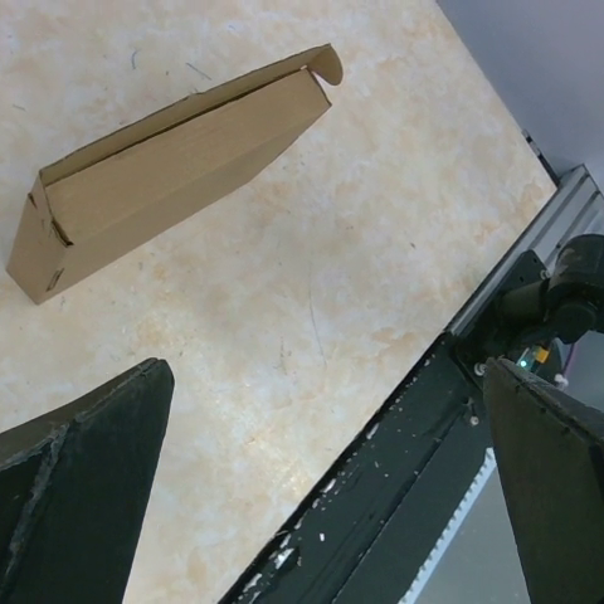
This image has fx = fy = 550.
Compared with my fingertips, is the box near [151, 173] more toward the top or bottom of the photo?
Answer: The box near [151, 173] is nearer the top of the photo than the fingertips.
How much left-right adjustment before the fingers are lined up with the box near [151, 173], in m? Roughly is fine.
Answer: 0.09 meters left.
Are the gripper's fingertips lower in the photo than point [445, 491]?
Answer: No.
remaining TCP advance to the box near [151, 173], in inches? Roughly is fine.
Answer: The box near [151, 173] is 6 inches ahead.
